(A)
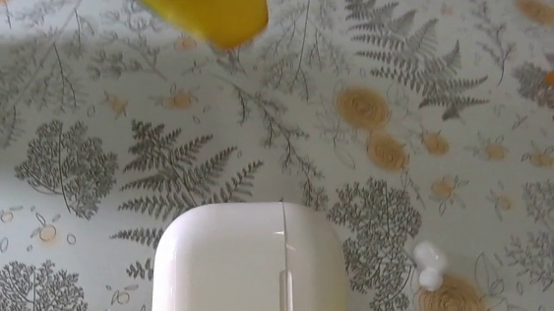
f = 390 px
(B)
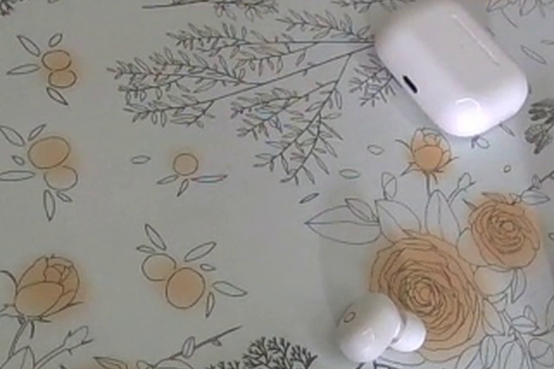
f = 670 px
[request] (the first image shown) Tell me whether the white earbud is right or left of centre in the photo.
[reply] right
